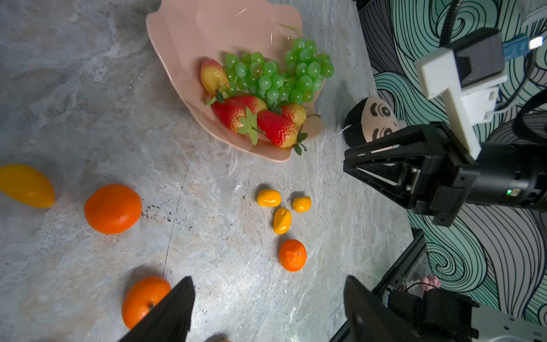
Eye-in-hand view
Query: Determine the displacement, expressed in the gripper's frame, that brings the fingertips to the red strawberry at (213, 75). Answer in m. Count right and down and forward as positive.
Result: [-0.067, -0.084, 0.193]
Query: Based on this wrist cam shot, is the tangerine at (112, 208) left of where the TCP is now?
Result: Yes.
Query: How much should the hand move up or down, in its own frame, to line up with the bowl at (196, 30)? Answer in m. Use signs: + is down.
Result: -0.133
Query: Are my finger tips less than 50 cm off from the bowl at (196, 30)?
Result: Yes.
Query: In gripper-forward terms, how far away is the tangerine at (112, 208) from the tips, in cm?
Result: 7.8
